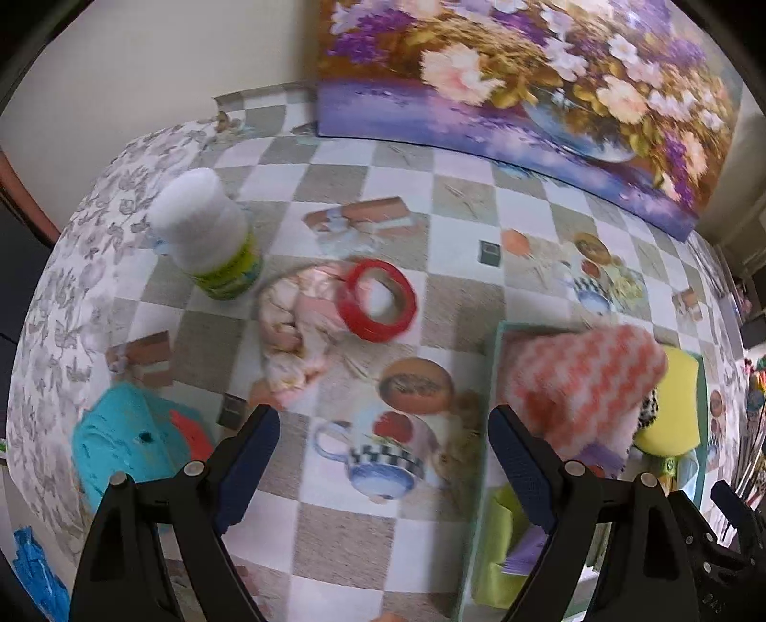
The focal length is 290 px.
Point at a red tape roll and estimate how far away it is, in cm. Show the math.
Pixel: (357, 320)
Endpoints: (345, 280), (410, 324)
Span in pixels = sqrt((410 - 345)^2 + (324 - 280)^2) = 78 px
Physical span ≈ 5.3 cm
Depth = focal length * physical span / span in pixels = 290 * 5.3 / 78 = 19.7 cm
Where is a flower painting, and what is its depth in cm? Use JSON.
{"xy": [503, 102], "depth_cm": 23.1}
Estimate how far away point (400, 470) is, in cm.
18.1
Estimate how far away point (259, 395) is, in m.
0.196
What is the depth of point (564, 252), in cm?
24.6
